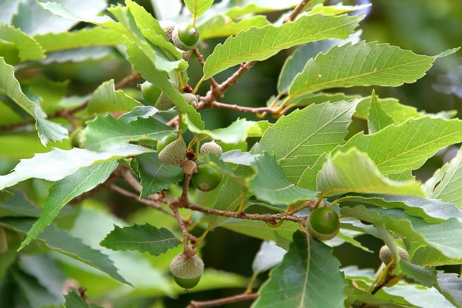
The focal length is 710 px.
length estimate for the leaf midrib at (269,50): 7.6 centimeters
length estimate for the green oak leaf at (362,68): 8.4 centimeters
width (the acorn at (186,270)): 1.6 centimeters
